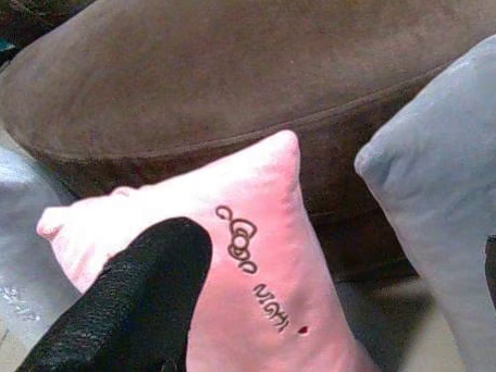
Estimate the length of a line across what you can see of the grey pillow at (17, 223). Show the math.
Physical size ≈ 22.4 cm
Edges: (17, 155), (17, 335)
Apparent size = 335 - 155 = 180 px
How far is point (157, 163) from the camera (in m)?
0.431
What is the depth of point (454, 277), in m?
0.353
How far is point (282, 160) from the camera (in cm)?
35.5
